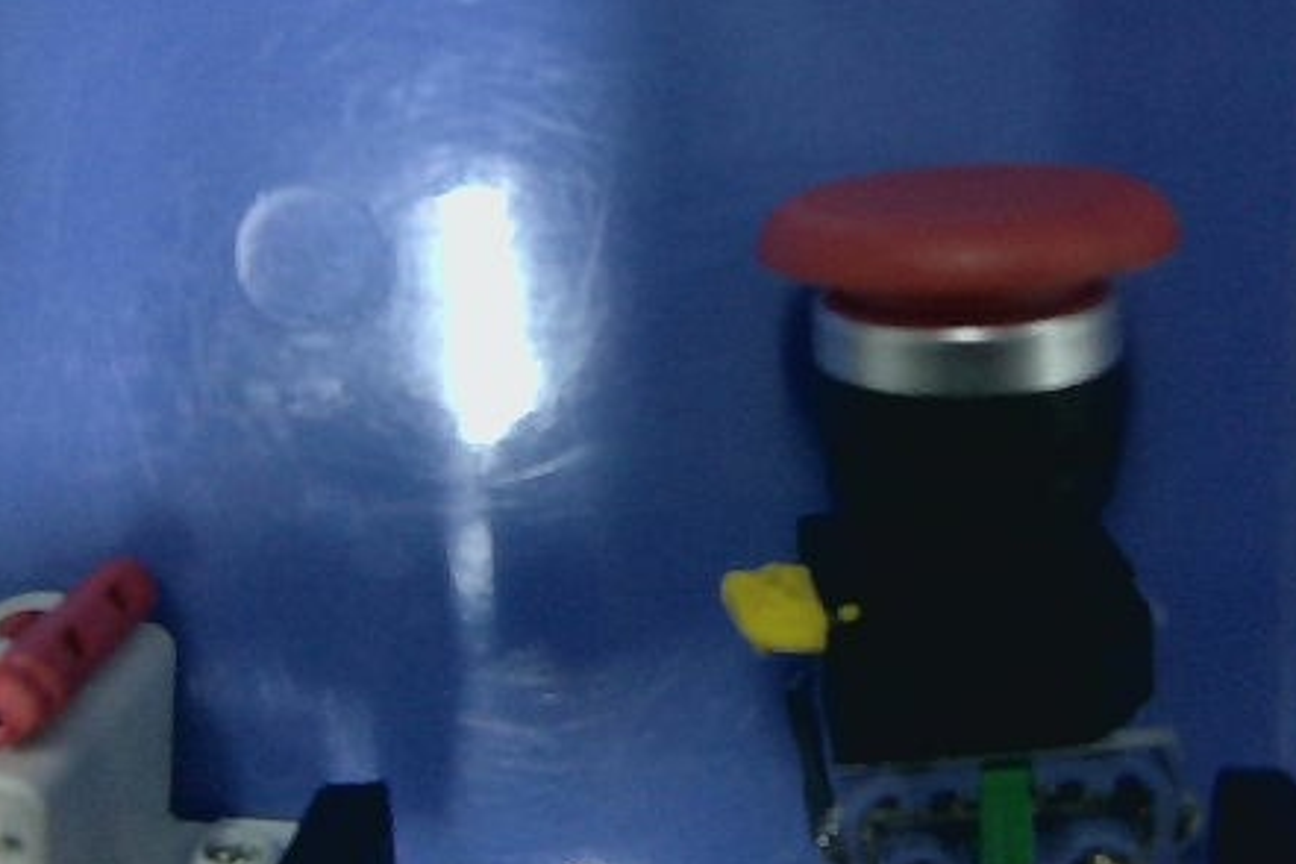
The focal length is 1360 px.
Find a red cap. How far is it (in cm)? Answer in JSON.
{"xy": [936, 242], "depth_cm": 12.1}
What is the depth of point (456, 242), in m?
0.15
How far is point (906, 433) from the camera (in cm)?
12.6
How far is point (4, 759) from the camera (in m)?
0.12
